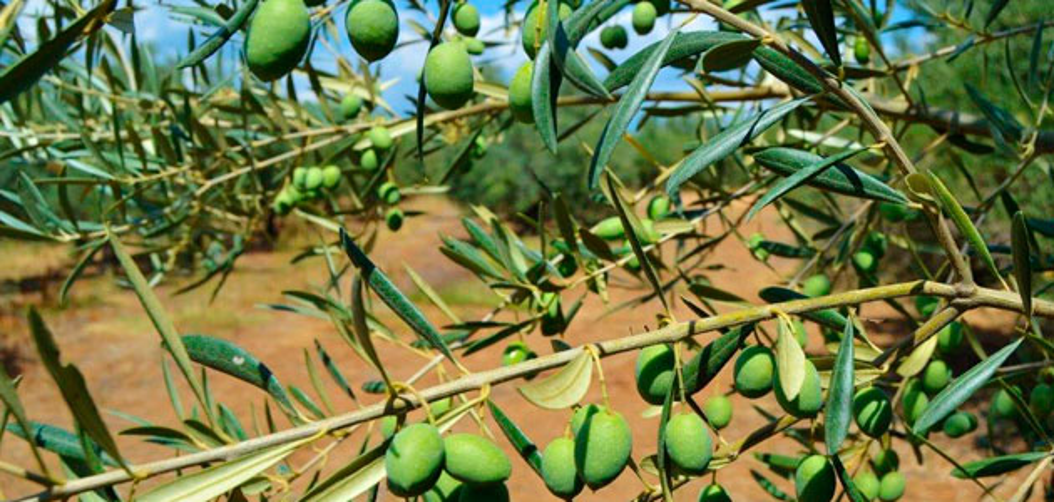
point-to-point distance the unripe olive seen at 603,447–the point at 268,66: 15.1 centimeters
sensor-to-olive leaf seen at 626,111 distance: 36.3 centimeters
Euclidean distance the narrow green leaf seen at 158,315 to the olive leaf seen at 626,111: 15.1 centimeters
the narrow green leaf seen at 158,315 depth (from camera): 37.5 centimeters
the unripe olive seen at 603,447 camera distance: 38.7 centimeters
